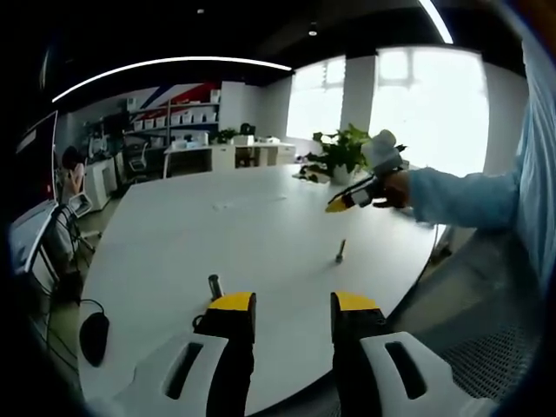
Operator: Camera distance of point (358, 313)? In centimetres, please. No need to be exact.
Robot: 8
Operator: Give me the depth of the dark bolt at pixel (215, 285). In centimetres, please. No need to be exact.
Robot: 25
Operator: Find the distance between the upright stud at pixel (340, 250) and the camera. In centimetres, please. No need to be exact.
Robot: 41
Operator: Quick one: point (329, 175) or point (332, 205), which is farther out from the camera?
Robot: point (329, 175)
